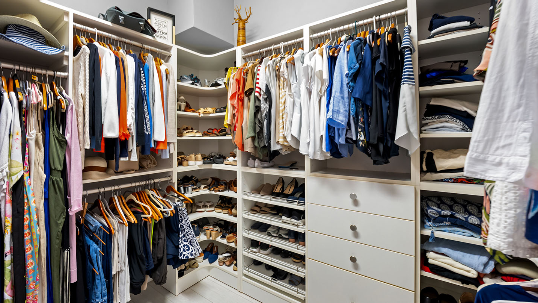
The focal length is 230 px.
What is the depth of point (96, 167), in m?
1.546
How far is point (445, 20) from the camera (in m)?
1.242
